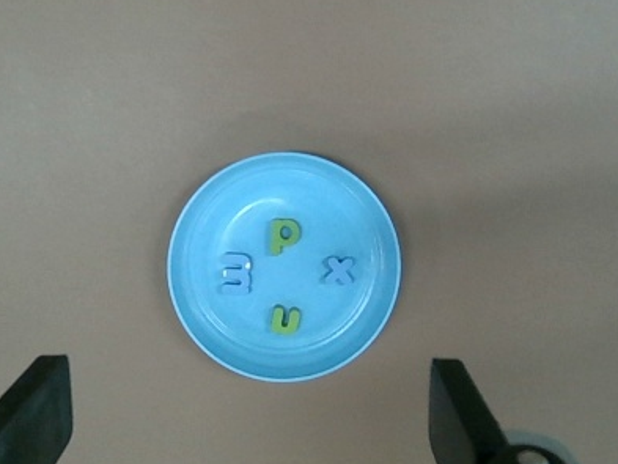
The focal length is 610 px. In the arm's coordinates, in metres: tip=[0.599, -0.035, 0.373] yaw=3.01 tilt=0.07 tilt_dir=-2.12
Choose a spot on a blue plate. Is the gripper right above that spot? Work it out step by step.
Blue plate: at (285, 261)
Going straight down, the gripper lands at: (265, 223)
Error right in the image ≈ 0.017 m
Error up in the image ≈ -0.035 m
Image right, in the arm's axes = (cos(yaw), sin(yaw)) = (cos(3.01), sin(3.01)) = (-0.991, 0.131)
Image up, in the arm's axes = (-sin(yaw), cos(yaw)) = (-0.131, -0.991)
Move = error right × image right + error up × image up = 0.017 × (-0.991, 0.131) + (-0.035) × (-0.131, -0.991) = (-0.012, 0.037) m
New position = tip + move = (0.599, -0.035) + (-0.012, 0.037) = (0.587, 0.002) m
Length of the move = √((-0.012)² + 0.037²) = 0.039 m
Lined up (within 0.02 m)? 0.039 ≥ 0.02, so no
